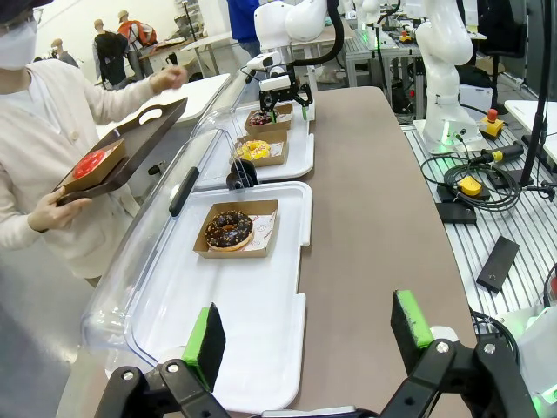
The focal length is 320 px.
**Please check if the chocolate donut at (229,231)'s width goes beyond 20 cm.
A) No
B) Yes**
A)

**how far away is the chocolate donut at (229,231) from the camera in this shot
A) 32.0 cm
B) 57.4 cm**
B)

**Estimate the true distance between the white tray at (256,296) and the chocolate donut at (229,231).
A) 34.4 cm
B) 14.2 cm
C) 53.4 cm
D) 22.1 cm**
B)

